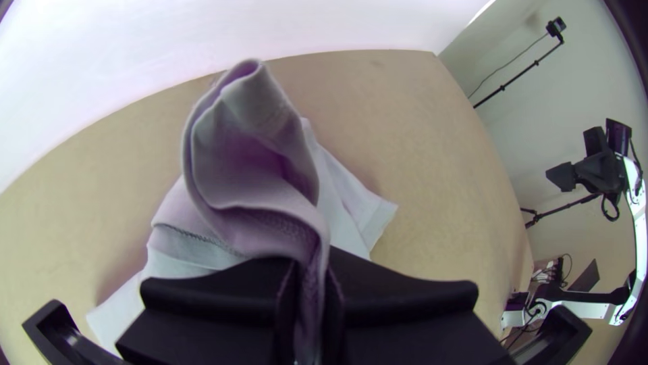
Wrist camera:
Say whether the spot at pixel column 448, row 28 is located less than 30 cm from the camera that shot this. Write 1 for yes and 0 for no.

0

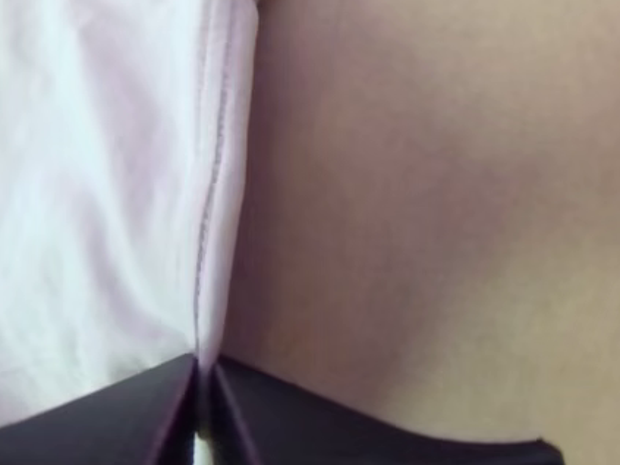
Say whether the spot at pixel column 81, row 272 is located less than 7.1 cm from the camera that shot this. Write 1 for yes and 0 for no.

0

